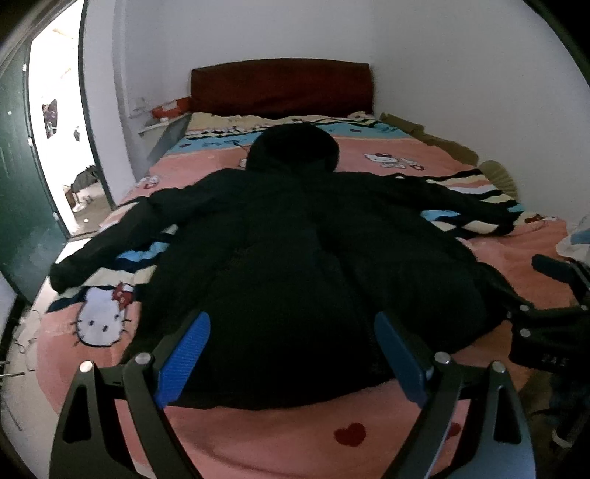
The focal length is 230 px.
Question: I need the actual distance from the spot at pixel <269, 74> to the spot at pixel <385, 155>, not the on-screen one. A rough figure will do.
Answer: 1168 millimetres

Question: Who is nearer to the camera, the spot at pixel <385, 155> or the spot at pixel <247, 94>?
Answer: the spot at pixel <385, 155>

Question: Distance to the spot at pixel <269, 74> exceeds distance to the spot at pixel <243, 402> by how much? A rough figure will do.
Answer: 1177 millimetres

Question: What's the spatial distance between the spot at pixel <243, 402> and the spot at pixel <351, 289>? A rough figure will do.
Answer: 162 millimetres

